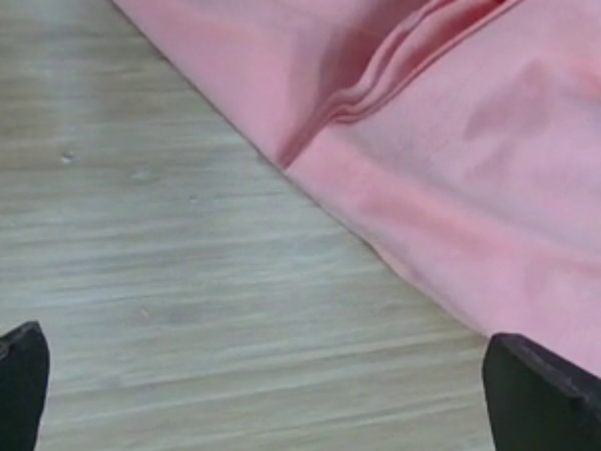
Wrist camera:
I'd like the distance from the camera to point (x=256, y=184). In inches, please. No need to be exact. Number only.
11
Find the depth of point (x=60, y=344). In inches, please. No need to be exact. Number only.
10
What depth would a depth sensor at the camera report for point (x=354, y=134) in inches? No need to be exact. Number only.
10
